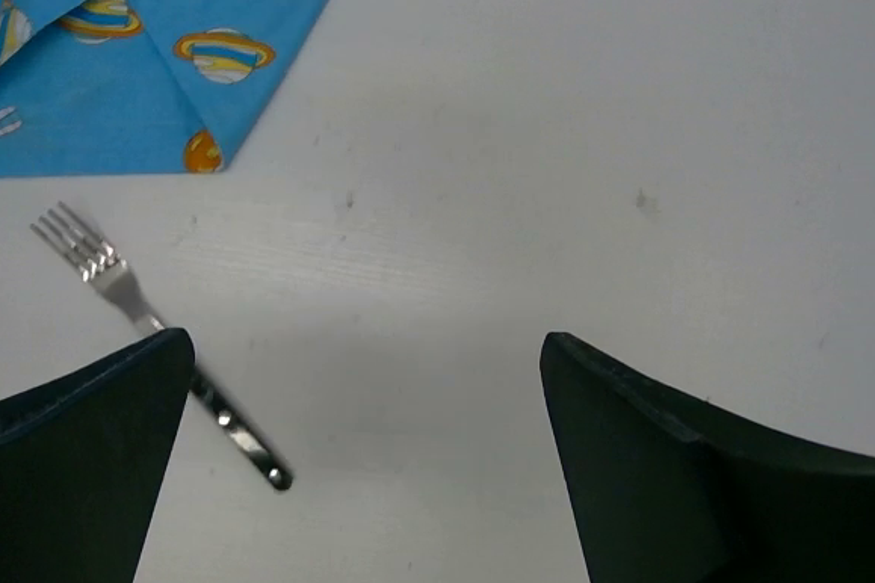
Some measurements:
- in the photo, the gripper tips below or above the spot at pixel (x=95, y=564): above
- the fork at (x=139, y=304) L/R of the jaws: left
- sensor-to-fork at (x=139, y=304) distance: 35 cm
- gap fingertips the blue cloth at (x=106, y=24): 32 cm
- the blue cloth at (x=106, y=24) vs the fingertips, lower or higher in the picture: higher
